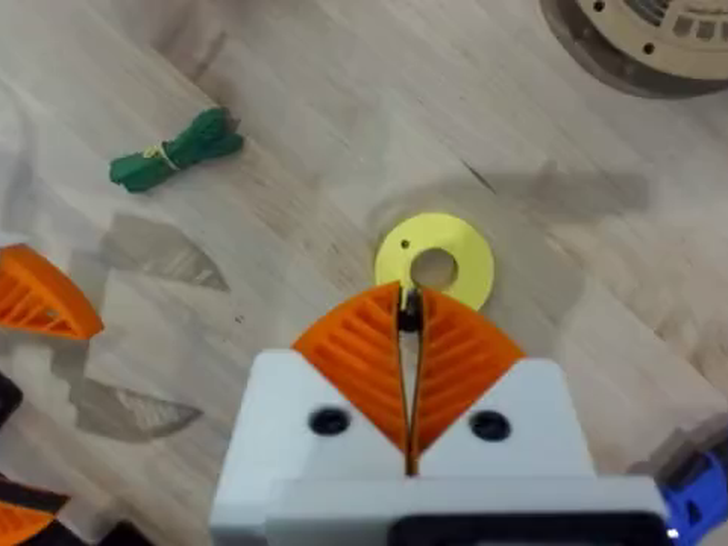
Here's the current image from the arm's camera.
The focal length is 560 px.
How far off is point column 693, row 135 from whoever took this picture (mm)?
about 388 mm
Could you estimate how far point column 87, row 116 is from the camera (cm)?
about 42.9 cm
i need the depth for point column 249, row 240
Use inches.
about 17.0 in
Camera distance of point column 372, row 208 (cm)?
about 42.0 cm
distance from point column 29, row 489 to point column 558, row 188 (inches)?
about 15.1 in
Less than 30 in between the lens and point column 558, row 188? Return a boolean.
true
